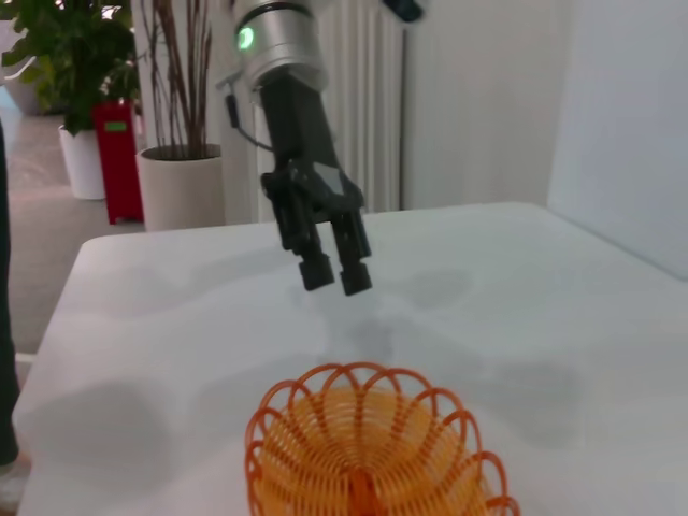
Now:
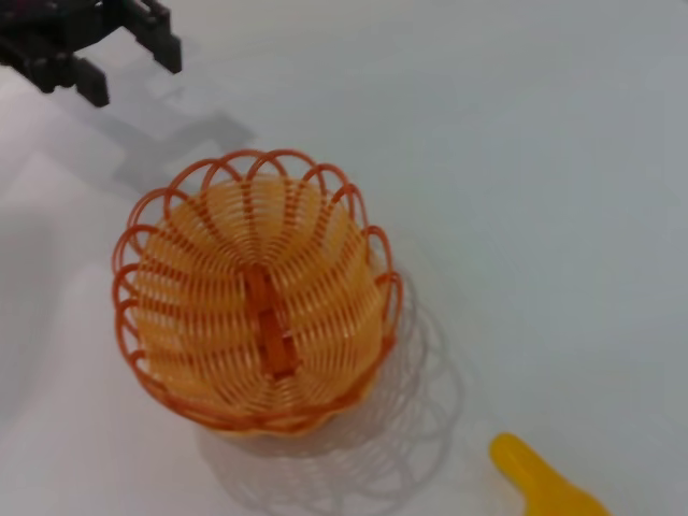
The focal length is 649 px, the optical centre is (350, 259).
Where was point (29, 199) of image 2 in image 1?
[153, 372]
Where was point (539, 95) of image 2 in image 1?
[628, 373]
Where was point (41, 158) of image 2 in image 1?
[168, 339]
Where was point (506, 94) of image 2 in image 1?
[597, 366]
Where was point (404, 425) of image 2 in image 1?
out of view
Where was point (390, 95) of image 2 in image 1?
[488, 345]
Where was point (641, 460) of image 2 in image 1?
out of view
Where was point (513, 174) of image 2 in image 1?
[607, 438]
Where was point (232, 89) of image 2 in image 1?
[344, 314]
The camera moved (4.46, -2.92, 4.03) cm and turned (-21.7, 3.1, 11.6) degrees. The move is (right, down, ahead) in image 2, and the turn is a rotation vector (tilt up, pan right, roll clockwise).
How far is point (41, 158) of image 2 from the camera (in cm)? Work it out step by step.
Match in image 1: (168, 339)
Lens distortion: small
Without the rotation = (168, 339) rotated by (21.7, -3.1, -11.6) degrees = (121, 131)
Parallax in x = 121 - 41 = 80 px
Pixels from centre = 121 - 350 = -229 px
Depth = (focal length × move right - pixels from centre × move ahead) / parallax = (649 × 4.46 - (-229) × 4.03) / 80 = (2894.54 - (-922.87)) / 80 = 3817.41 / 80 = 47.7 cm
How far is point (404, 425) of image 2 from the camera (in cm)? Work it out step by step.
Match in image 1: out of view, so can't triangulate
Depth by eye ≈ 26.7 cm
